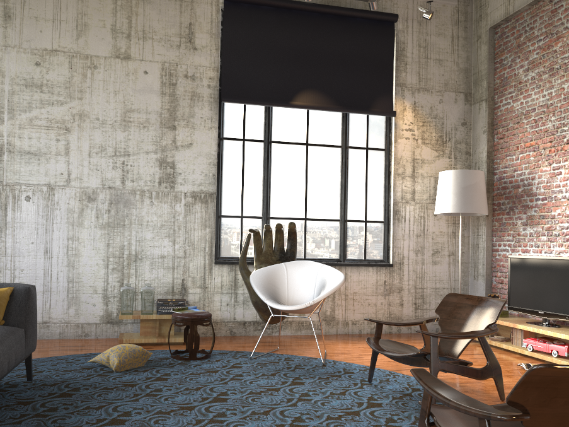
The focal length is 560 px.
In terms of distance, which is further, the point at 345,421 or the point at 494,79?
the point at 494,79

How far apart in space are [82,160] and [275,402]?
13.8 ft

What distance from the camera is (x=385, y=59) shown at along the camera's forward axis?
7983mm

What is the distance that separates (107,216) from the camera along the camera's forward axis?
696 centimetres

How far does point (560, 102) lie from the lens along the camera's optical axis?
6.71 metres

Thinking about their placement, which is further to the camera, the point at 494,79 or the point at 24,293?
the point at 494,79

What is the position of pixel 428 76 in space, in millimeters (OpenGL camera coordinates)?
(2092, 1981, -8171)

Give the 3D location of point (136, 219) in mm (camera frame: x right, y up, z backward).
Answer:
(-1868, -73, -7041)

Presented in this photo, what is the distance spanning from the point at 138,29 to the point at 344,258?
4.06m

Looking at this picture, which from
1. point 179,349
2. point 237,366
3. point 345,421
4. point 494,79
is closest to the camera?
point 345,421

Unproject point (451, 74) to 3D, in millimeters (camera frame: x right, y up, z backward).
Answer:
(2449, 2040, -8266)

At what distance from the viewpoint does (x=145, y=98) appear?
282 inches

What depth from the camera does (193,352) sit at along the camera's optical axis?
564 centimetres

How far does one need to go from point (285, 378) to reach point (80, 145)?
395 cm

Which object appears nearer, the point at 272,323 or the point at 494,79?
the point at 272,323

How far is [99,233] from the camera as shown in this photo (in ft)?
22.7

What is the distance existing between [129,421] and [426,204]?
556 cm

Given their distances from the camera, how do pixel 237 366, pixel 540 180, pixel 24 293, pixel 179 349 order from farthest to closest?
pixel 540 180 > pixel 179 349 > pixel 237 366 > pixel 24 293

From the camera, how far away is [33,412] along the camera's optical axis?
3.80 m

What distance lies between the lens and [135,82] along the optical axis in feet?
23.4

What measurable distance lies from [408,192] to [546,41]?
2.55 metres

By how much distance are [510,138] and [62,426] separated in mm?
6467

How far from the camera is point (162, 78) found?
7.21 m
